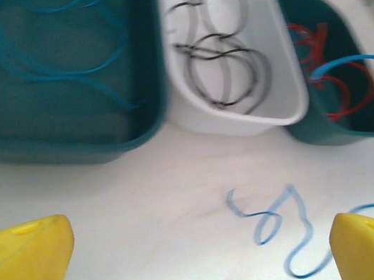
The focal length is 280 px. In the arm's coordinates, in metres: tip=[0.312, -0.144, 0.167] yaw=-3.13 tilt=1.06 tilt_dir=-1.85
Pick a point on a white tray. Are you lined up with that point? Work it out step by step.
White tray: at (182, 108)
Where the gripper would land if lowered straight down: (108, 263)
Offset right in the image ≈ 0.035 m
Offset up in the image ≈ 0.124 m
Image right, in the arm's axes = (cos(yaw), sin(yaw)) = (cos(-3.13), sin(-3.13)) = (-1.000, -0.012)
Image up, in the arm's axes = (-sin(yaw), cos(yaw)) = (0.012, -1.000)
Move = offset right · image right + offset up · image up = 0.035 · (-1.000, -0.012) + 0.124 · (0.012, -1.000) = (-0.034, -0.124) m
New position = tip + move = (0.312, -0.144) + (-0.034, -0.124) = (0.278, -0.268) m
Distance to move = √((-0.034)² + (-0.124)²) = 0.129 m
Lined up (within 0.02 m)? 0.129 ≥ 0.02, so no
